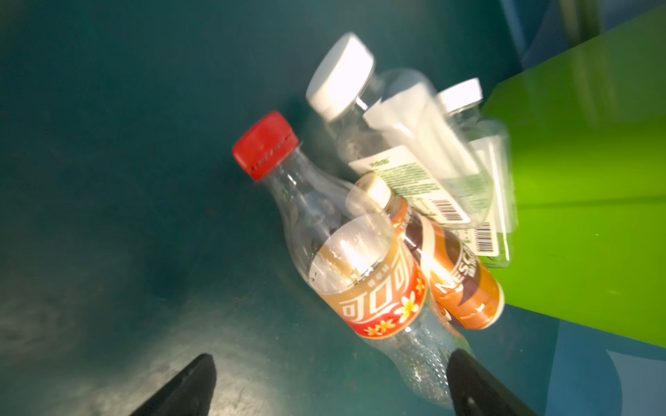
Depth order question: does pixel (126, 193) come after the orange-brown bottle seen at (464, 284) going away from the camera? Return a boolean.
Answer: False
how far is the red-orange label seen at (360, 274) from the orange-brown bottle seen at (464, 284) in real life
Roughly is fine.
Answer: 0.11m
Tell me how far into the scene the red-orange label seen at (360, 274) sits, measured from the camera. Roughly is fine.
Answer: 0.11m
